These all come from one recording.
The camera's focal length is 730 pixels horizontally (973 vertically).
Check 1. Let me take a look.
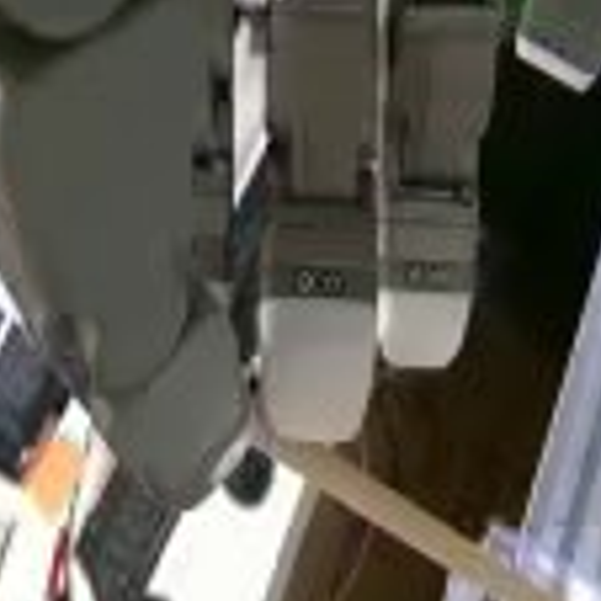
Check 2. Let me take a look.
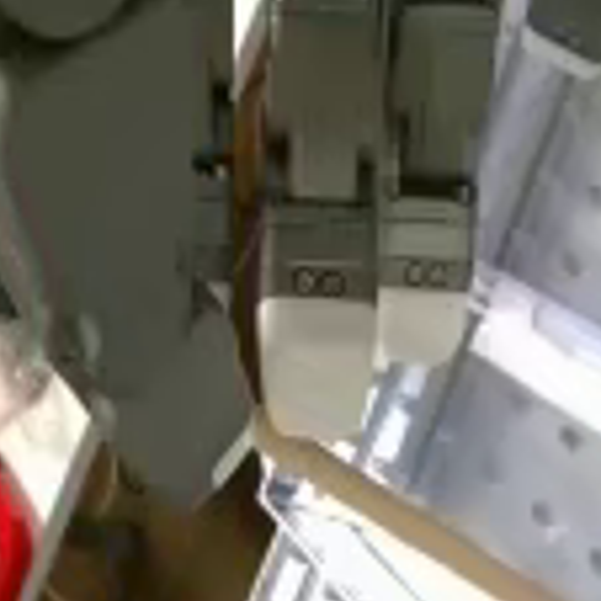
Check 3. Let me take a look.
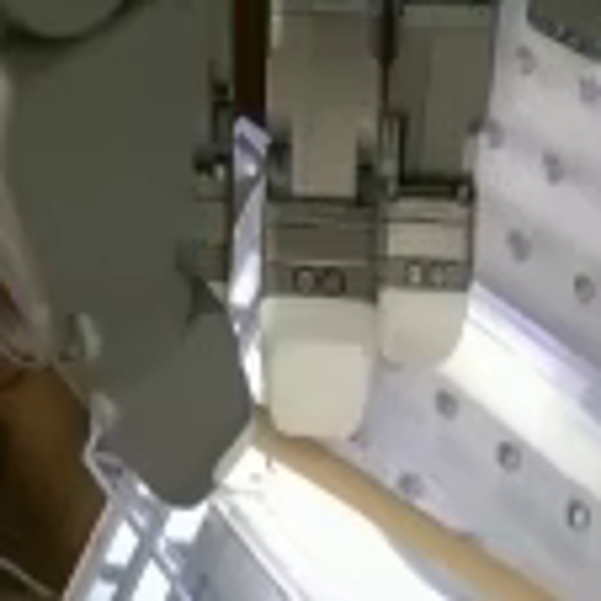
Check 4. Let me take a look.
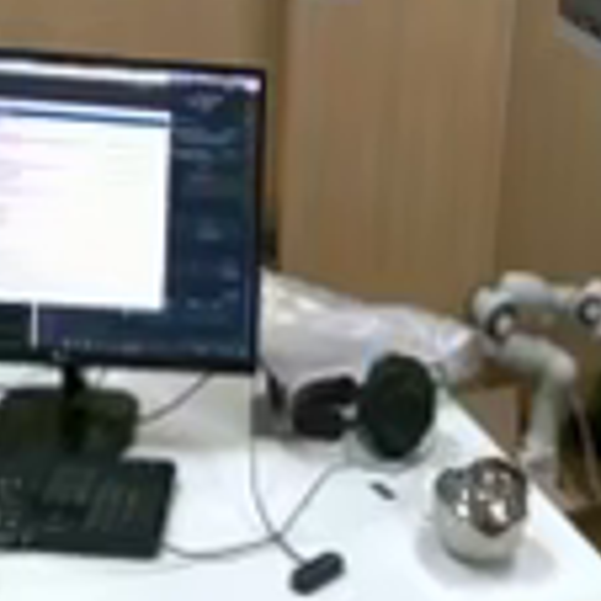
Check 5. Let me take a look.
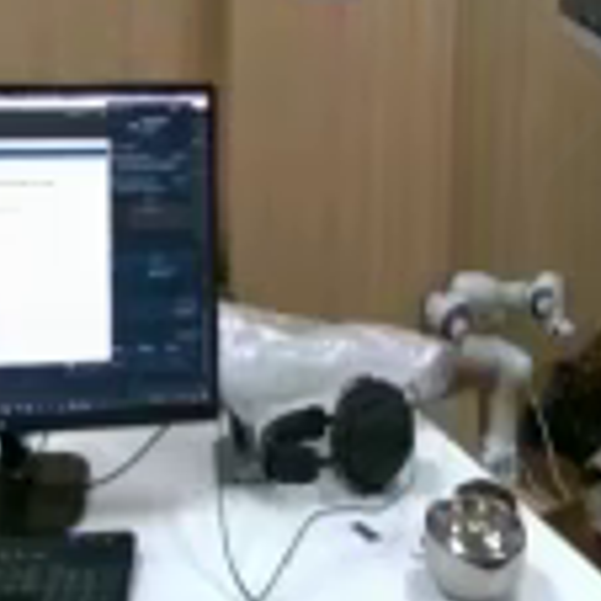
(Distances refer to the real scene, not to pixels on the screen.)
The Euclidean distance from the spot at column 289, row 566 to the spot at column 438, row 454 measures 32.7 cm.
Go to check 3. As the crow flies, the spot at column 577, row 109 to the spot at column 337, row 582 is 15.6 cm.
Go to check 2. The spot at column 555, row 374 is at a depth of 30.7 cm.
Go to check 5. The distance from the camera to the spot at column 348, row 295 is 253.9 cm.
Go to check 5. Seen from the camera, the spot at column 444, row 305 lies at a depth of 259.9 cm.
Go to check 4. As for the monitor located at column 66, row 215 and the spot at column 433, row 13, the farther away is the spot at column 433, row 13.
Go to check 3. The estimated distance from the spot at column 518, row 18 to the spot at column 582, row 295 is 8.9 cm.
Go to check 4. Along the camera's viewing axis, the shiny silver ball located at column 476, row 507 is 88.1 cm out.
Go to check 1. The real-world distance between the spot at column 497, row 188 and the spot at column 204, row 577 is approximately 58.7 cm.
